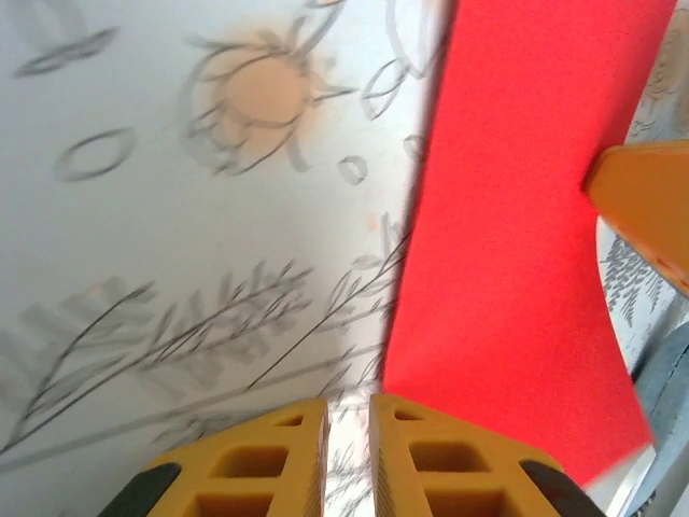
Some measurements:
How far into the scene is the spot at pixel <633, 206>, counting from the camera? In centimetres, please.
approx. 12 cm
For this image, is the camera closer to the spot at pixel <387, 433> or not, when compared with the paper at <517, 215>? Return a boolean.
true
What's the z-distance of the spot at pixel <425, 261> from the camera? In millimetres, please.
approx. 97 mm
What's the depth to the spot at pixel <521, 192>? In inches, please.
approx. 4 in
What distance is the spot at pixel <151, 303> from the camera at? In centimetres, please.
approx. 6 cm
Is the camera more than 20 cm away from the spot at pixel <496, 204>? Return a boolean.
false
